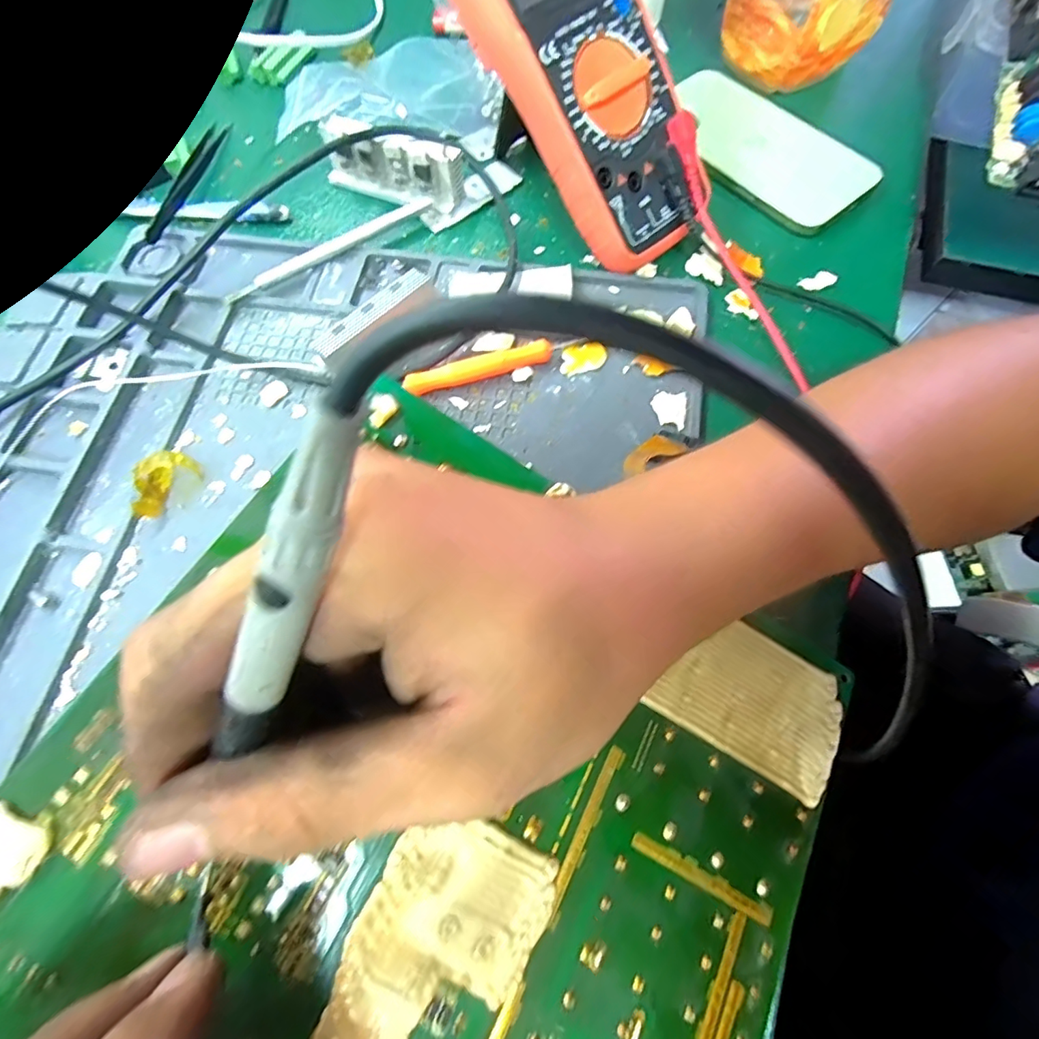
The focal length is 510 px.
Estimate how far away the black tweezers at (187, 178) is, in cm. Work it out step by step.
Edge pixels: (221, 130), (147, 244)
True span parallel to the image plane ≈ 9.0 cm
Span in the image = sqrt((221 - 147)^2 + (244 - 130)^2) = 136 px
Distance = focal length * true span / span in the image = 510 * 9.0 / 136 = 33.8 cm
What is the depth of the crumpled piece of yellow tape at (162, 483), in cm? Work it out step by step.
Edge pixels: (132, 515), (195, 460)
True span parallel to the image plane ≈ 4.1 cm
Span in the image = sqrt((195 - 132)^2 + (515 - 460)^2) = 84 px
Distance = focal length * true span / span in the image = 510 * 4.1 / 84 = 24.9 cm
